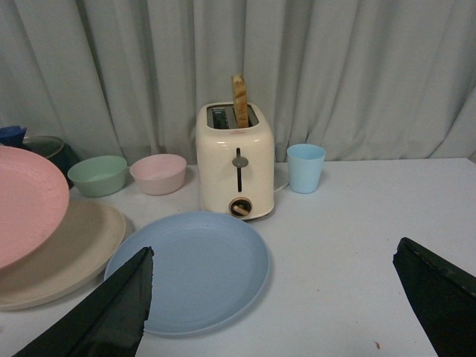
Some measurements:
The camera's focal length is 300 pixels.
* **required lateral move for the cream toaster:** Left.
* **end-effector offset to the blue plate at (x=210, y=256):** Left: 5.2 cm, down: 26.0 cm and forward: 26.3 cm.
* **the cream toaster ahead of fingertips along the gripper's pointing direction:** 34.4 cm.
